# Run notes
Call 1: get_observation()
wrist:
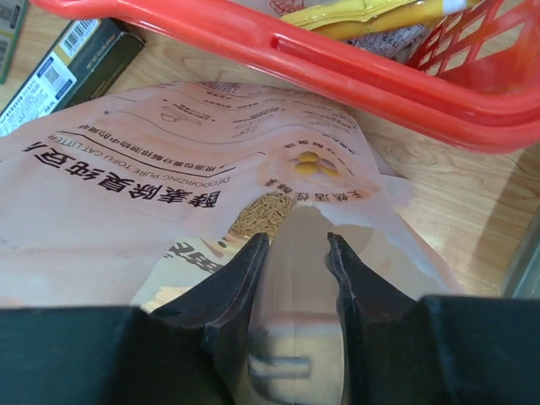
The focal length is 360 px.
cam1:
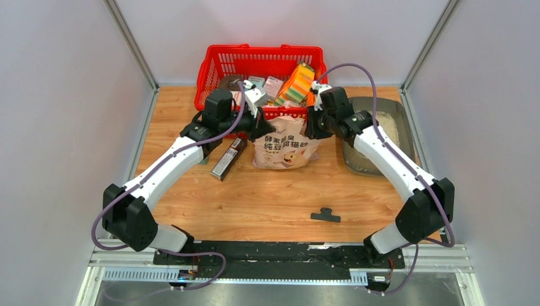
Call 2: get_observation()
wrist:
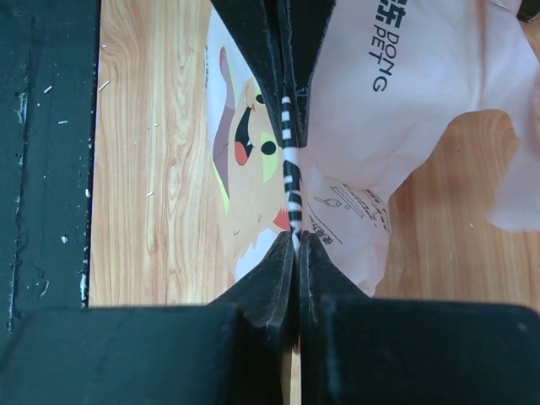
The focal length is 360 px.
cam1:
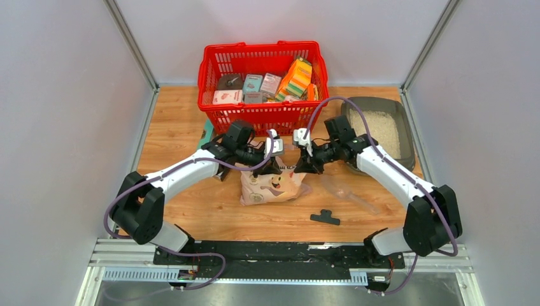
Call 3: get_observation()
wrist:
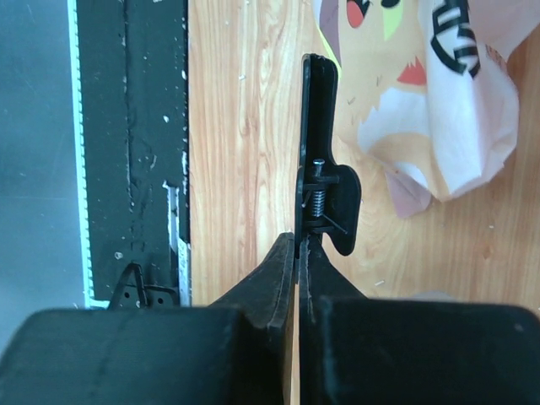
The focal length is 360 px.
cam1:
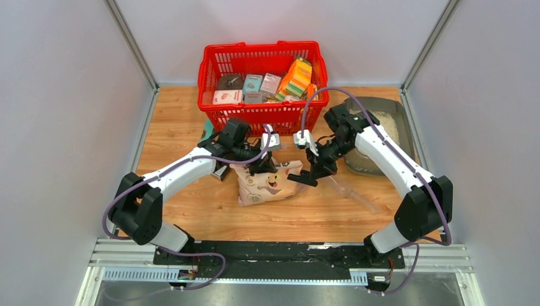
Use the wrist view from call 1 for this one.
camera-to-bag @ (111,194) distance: 143 mm
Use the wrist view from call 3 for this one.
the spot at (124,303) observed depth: 387 mm
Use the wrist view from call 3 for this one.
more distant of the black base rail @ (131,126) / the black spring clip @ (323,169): The black base rail
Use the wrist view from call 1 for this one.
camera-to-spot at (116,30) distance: 325 mm
